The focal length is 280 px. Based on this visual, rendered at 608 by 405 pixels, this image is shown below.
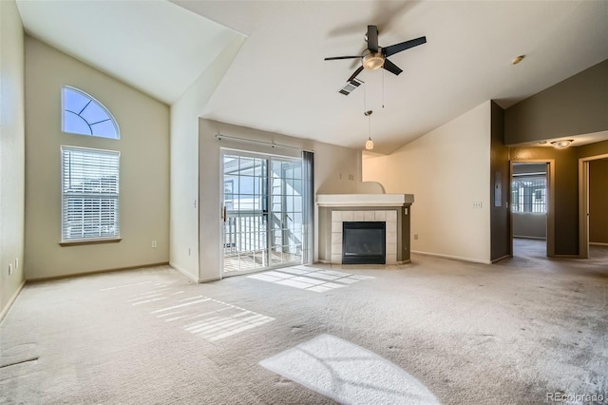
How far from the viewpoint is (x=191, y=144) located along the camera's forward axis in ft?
14.8

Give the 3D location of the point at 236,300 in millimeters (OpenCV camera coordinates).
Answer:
(-836, 1210, 3414)

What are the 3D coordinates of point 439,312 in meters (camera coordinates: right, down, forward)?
(1.47, 1.19, 3.02)

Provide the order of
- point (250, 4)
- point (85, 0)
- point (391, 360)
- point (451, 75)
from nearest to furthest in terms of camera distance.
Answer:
1. point (391, 360)
2. point (250, 4)
3. point (85, 0)
4. point (451, 75)

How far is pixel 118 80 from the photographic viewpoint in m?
4.99

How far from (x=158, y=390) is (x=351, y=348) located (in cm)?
140

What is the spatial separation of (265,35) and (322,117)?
207 cm

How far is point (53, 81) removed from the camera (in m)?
4.41

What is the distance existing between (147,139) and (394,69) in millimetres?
4571

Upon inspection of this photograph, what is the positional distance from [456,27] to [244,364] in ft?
13.9

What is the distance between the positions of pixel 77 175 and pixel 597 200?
12.2m

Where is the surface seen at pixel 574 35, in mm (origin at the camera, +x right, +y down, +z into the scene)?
(3764, -2322, 3863)

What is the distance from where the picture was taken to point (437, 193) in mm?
6277

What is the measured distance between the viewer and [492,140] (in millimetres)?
5535

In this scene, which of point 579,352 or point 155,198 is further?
point 155,198

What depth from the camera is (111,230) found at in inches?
195

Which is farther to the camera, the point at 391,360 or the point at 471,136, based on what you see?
the point at 471,136

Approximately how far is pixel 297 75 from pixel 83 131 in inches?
150

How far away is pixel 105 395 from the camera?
5.64ft

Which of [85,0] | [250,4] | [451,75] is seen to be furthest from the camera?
[451,75]

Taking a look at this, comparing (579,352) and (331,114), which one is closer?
(579,352)

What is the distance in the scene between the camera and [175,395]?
1.71 metres

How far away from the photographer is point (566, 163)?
628 cm
